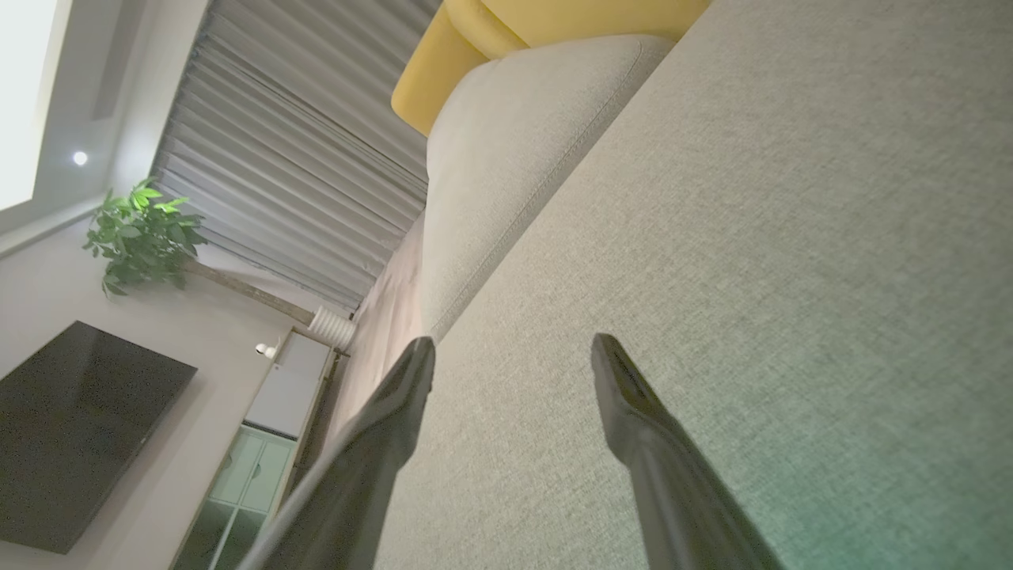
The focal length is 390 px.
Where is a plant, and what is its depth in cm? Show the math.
Position in the image: (143, 238)
Endpoints: (126, 196), (165, 284)
Span in the image = √((165 - 126)² + (284 - 196)²) = 96 px
Real span ≈ 65.8 cm
Distance = focal length × real span / span in the image = 390 × 65.8 / 96 = 267.3 cm
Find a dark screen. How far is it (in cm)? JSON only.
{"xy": [72, 428], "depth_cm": 185.1}
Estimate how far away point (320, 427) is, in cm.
270.4
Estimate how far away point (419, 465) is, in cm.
30.1
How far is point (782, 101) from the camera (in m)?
0.18
